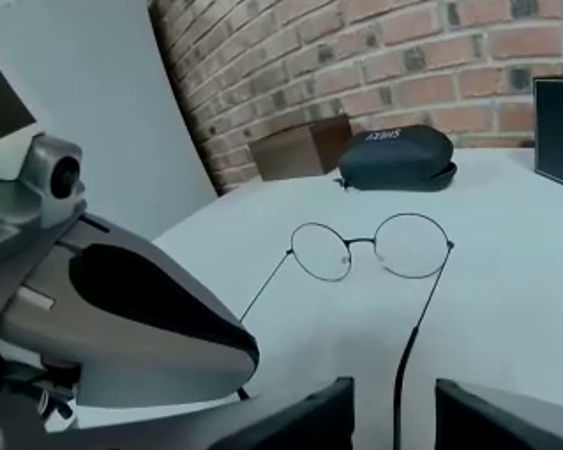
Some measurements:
Which is closer: the point at <399, 304>, the point at <209, 357>?
point at <209, 357>
From the camera's point of view, which is nearer: the point at <516, 235> or the point at <172, 96>?
point at <516, 235>
how far is it the point at <505, 214> to the point at <193, 138>
I need it in inches. No need to be exact. Just the number.
44
